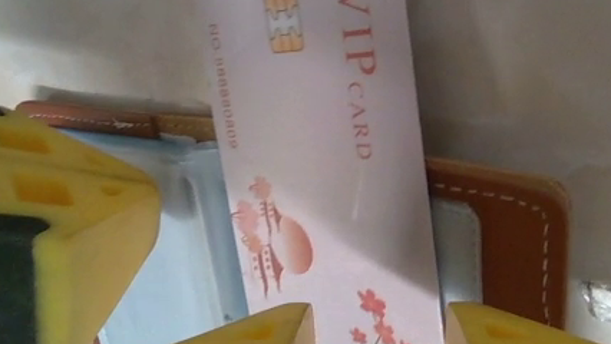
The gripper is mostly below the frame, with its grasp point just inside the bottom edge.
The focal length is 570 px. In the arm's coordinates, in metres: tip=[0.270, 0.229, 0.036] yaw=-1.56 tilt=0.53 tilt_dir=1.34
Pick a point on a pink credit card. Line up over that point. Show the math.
Pink credit card: at (327, 169)
Where the gripper would land: (408, 295)
Error right in the image ≈ -0.018 m
Error up in the image ≈ 0.020 m
Image right, in the arm's axes = (cos(yaw), sin(yaw)) = (cos(-1.56), sin(-1.56)) = (0.011, -1.000)
Image up, in the arm's axes = (-sin(yaw), cos(yaw)) = (1.000, 0.011)
Move = error right × image right + error up × image up = -0.018 × (0.011, -1.000) + 0.020 × (1.000, 0.011) = (0.020, 0.018) m
Target = tip + move = (0.270, 0.229) + (0.020, 0.018) = (0.290, 0.247) m
Length of the move = √(0.020² + 0.018²) = 0.027 m
Lined up before the move (within 0.02 m)? 0.027 ≥ 0.02, so no
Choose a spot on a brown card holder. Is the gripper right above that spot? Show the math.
Brown card holder: at (508, 234)
Where the gripper would land: (408, 295)
Error right in the image ≈ 0.017 m
Error up in the image ≈ 0.016 m
Image right, in the arm's axes = (cos(yaw), sin(yaw)) = (cos(-1.56), sin(-1.56)) = (0.011, -1.000)
Image up, in the arm's axes = (-sin(yaw), cos(yaw)) = (1.000, 0.011)
Move = error right × image right + error up × image up = 0.017 × (0.011, -1.000) + 0.016 × (1.000, 0.011) = (0.016, -0.017) m
Target = tip + move = (0.270, 0.229) + (0.016, -0.017) = (0.286, 0.212) m
Length of the move = √(0.016² + (-0.017)²) = 0.023 m
Lined up (within 0.02 m)? 0.023 ≥ 0.02, so no
